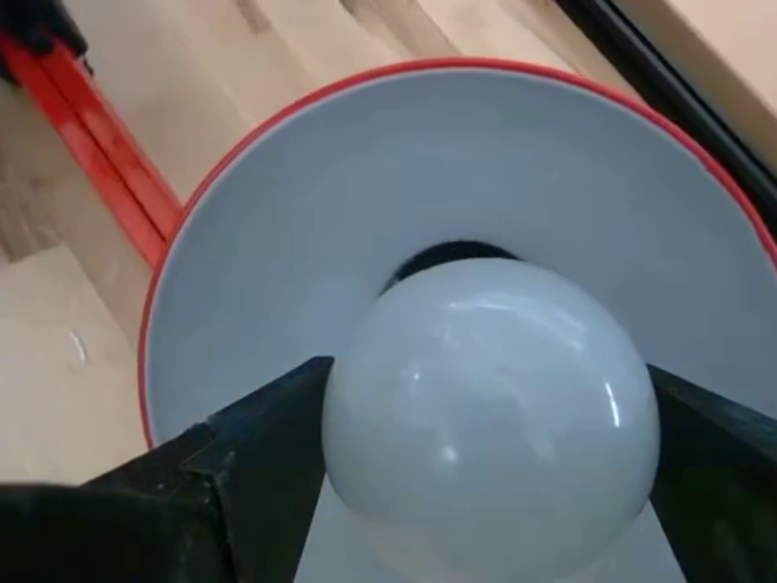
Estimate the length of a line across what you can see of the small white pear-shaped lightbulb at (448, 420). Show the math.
Physical span ≈ 5.5 cm
Edges: (322, 420), (659, 420)
Span in pixels = 659 - 322 = 337 px
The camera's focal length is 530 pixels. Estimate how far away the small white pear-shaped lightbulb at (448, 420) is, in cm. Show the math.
Depth = focal length × physical span / span in pixels = 530 × 5.5 / 337 = 8.6 cm
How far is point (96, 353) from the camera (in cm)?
18.7
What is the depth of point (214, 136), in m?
0.23
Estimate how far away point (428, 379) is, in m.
0.08
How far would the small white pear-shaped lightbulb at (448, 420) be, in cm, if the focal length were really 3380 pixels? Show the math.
Depth = focal length × physical span / span in pixels = 3380 × 5.5 / 337 = 55.2 cm
